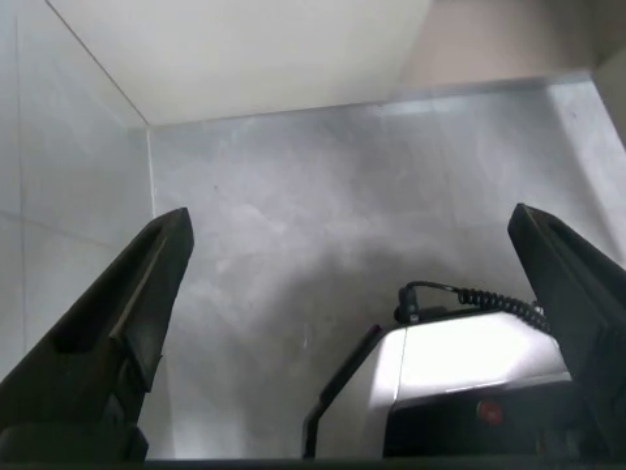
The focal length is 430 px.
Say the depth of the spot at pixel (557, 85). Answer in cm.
That's 85.7 cm.

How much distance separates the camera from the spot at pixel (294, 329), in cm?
Roughly 75.5 cm from the viewpoint.

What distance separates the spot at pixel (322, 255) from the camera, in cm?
Estimated at 78.0 cm.

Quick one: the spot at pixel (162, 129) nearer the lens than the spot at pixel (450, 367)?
No

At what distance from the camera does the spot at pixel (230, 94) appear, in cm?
I'd say 62.2 cm.

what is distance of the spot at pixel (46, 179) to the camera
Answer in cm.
Looks like 43.7 cm.

